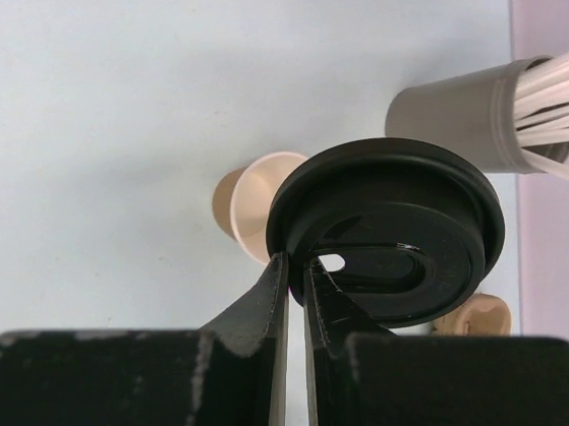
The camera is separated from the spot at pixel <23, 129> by 0.30 m.
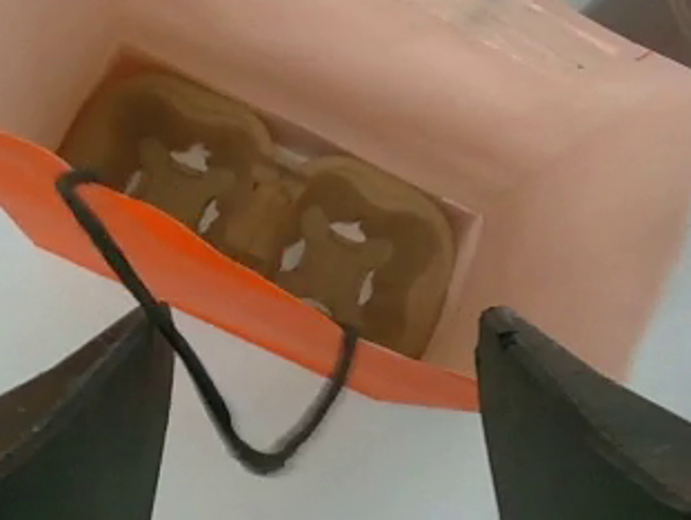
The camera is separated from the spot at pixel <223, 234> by 0.47 m.
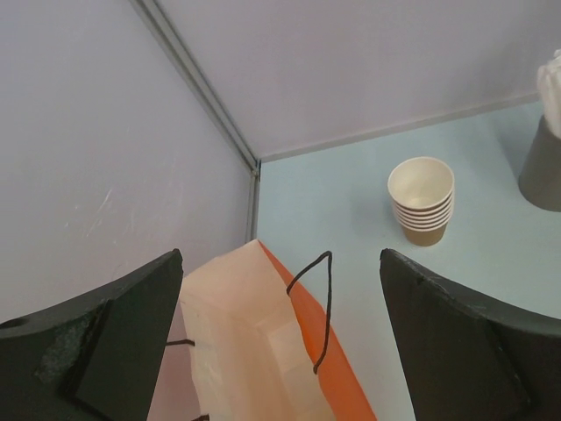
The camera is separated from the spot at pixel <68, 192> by 0.37 m.
